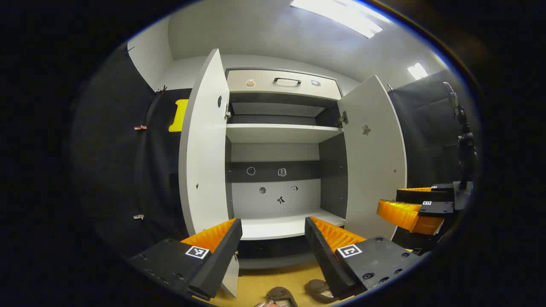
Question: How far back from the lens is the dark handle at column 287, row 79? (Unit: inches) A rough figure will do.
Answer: 22 inches

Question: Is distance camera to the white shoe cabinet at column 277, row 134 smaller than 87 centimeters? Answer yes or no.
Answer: yes

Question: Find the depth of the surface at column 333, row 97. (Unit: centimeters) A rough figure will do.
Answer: 57 centimeters

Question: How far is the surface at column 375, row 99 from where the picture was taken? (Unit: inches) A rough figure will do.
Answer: 13 inches

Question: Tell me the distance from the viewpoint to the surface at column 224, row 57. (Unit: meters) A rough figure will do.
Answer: 1.29 meters

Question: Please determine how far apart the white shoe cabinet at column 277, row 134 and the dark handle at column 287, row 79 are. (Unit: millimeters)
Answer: 313 millimeters

